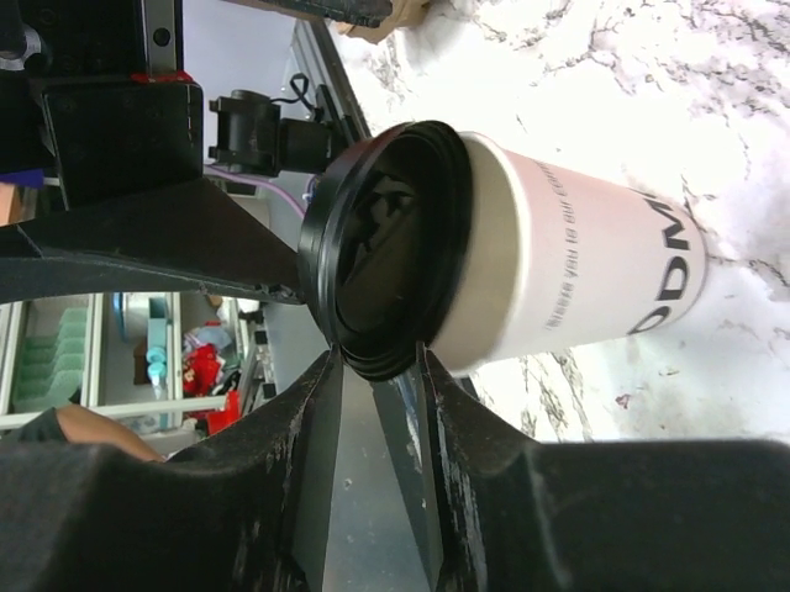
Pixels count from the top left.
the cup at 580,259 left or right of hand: right
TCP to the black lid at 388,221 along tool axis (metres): 0.031
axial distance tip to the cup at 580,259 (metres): 0.027
